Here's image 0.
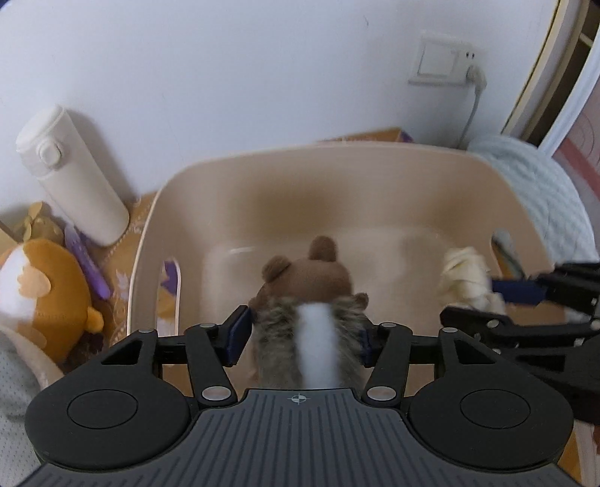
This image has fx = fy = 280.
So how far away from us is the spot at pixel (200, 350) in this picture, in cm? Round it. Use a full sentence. From the lens, the spot at pixel (200, 350) is about 8 cm away.
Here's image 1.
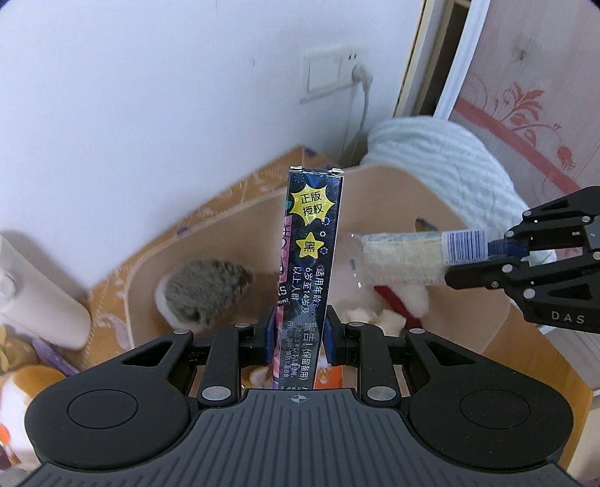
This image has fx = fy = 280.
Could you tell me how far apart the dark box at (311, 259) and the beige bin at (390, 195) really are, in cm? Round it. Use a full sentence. The dark box at (311, 259) and the beige bin at (390, 195) sit about 22 cm from each other.
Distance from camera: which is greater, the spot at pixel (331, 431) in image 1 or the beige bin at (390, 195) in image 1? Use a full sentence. For the spot at pixel (331, 431) in image 1 versus the beige bin at (390, 195) in image 1, the deeper object is the beige bin at (390, 195) in image 1.
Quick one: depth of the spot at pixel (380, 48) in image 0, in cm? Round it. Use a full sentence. Looking through the camera, the spot at pixel (380, 48) in image 0 is about 24 cm away.
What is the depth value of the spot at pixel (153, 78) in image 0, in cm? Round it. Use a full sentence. The camera sees the spot at pixel (153, 78) in image 0 at a depth of 21 cm.
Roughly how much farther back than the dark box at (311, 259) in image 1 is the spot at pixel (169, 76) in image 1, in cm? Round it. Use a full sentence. The depth of the spot at pixel (169, 76) in image 1 exceeds that of the dark box at (311, 259) in image 1 by 11 cm.
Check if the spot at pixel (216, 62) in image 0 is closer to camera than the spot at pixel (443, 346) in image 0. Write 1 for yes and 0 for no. 0
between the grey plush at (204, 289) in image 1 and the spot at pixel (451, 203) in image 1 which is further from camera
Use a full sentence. Of the grey plush at (204, 289) in image 1 and the spot at pixel (451, 203) in image 1, the one sitting further away is the spot at pixel (451, 203) in image 1.
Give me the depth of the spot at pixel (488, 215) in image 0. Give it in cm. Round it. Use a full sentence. The depth of the spot at pixel (488, 215) in image 0 is 23 cm.
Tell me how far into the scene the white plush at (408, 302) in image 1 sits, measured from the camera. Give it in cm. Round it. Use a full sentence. The range from the camera to the white plush at (408, 302) in image 1 is 27 cm.
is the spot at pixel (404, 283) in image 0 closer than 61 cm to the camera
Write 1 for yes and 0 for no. 1
